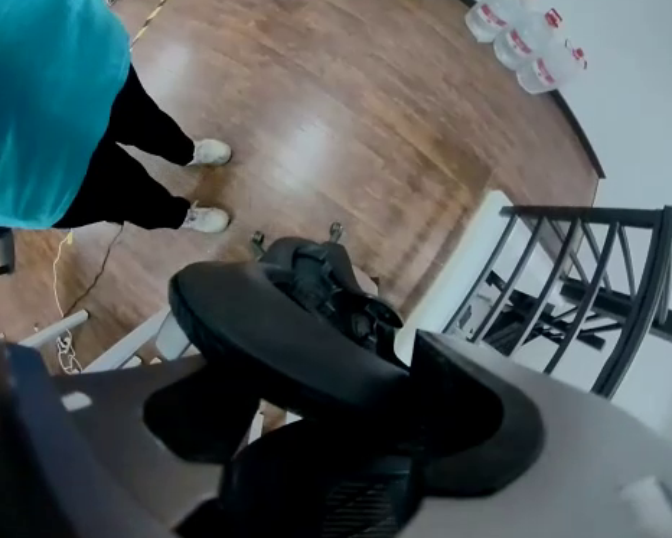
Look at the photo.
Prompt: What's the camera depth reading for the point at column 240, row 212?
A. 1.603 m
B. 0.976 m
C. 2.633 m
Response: B. 0.976 m

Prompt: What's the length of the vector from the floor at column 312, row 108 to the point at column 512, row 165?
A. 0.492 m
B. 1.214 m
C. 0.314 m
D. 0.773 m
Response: B. 1.214 m

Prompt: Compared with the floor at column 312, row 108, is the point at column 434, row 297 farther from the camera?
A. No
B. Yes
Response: B. Yes

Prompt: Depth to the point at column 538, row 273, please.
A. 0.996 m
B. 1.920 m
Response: A. 0.996 m

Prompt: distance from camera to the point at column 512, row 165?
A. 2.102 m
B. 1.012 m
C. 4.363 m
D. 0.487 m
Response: B. 1.012 m

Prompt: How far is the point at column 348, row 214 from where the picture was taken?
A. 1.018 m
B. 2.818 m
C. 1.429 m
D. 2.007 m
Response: A. 1.018 m

